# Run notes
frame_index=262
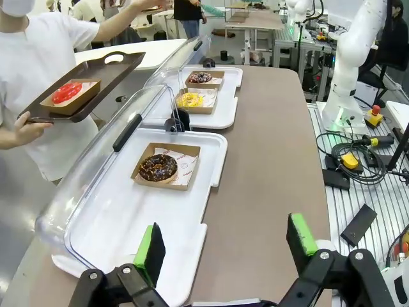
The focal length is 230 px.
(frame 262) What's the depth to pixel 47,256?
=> About 15.7 inches.
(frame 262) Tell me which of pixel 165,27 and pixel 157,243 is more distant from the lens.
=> Pixel 165,27 is the more distant one.
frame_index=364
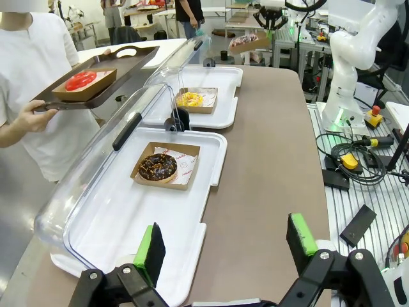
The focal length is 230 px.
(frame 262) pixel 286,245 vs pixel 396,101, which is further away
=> Pixel 396,101 is deeper.
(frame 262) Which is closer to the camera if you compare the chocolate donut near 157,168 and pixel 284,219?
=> Pixel 284,219 is nearer.
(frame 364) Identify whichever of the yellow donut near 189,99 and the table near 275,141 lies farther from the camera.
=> The yellow donut, by depth.
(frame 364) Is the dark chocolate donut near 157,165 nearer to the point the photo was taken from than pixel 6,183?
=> yes
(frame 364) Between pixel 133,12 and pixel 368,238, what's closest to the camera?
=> It's pixel 368,238.
